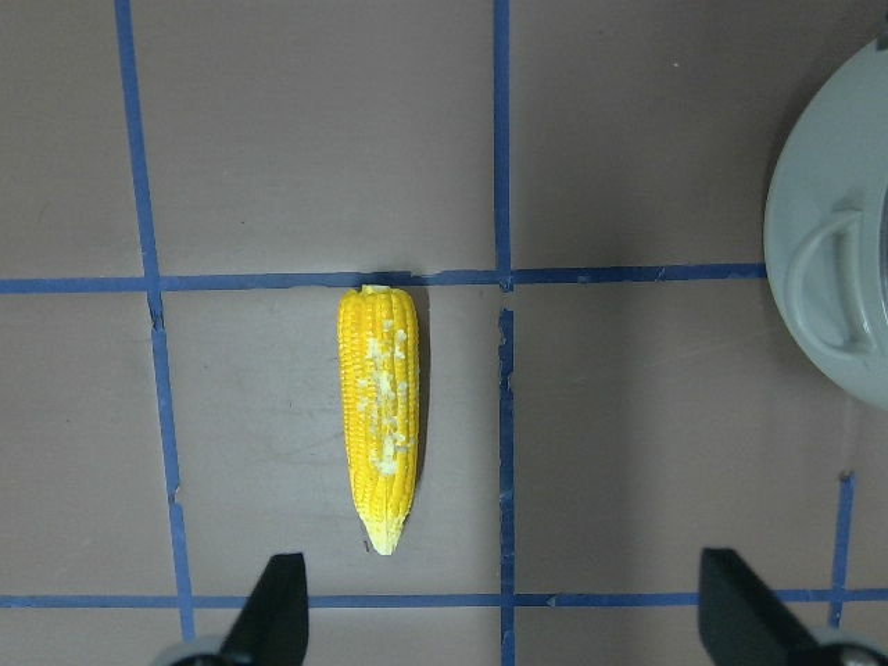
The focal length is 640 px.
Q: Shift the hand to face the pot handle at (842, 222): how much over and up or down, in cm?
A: right: 17.1 centimeters / up: 9.4 centimeters
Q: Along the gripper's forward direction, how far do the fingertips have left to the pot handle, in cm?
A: ~15.3 centimeters
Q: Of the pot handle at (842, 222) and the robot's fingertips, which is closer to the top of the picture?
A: the pot handle at (842, 222)
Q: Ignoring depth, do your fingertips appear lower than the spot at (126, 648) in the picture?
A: no
